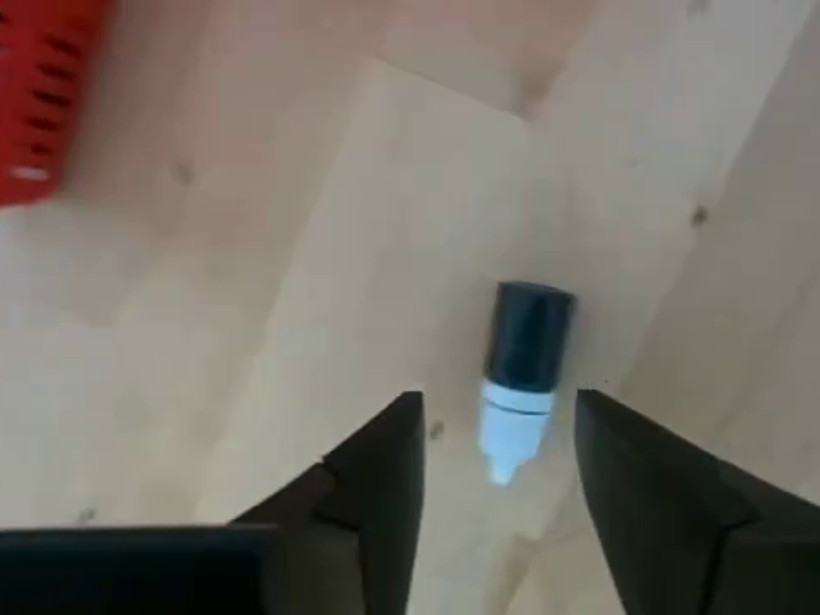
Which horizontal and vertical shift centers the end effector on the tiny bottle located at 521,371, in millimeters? right by 7; up by 1
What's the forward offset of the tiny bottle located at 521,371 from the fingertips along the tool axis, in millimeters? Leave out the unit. 16
